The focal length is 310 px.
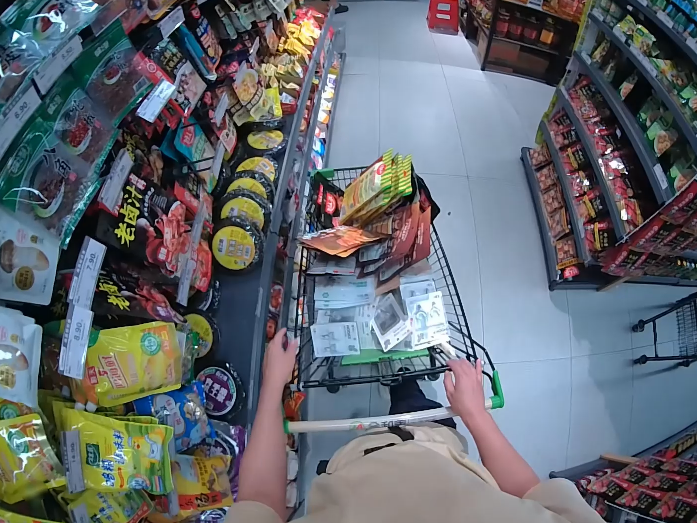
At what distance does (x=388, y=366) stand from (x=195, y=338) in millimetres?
971

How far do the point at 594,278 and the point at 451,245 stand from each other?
40.73 inches

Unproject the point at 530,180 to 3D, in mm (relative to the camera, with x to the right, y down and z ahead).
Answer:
(1277, -582, 1824)

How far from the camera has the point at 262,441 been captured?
0.473 meters

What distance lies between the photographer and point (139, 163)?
0.585 metres

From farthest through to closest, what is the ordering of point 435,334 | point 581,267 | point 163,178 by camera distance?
point 581,267
point 435,334
point 163,178

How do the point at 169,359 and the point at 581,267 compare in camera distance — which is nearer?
the point at 169,359

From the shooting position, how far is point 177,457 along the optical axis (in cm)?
53.8

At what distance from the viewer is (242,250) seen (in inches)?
40.75

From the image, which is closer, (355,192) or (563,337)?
(355,192)

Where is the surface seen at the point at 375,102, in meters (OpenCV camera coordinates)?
(0.218, -1.317, 2.282)

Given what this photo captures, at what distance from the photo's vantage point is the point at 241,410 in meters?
0.892

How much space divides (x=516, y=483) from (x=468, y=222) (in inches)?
65.11

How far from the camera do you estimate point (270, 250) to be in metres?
1.095

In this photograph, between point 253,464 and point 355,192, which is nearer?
point 253,464

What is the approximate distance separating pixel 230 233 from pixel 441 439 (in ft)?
2.961

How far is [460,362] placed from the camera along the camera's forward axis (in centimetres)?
62.9

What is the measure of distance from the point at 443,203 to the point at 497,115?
111.6 cm

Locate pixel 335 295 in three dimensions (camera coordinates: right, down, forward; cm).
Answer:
(-4.2, 11.5, 103.2)

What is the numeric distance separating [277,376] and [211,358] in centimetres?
53.9

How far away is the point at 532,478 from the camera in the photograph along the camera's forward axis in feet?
1.174

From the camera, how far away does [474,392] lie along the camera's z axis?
0.562 metres

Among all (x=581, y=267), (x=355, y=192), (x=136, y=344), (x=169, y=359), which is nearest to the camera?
(x=136, y=344)
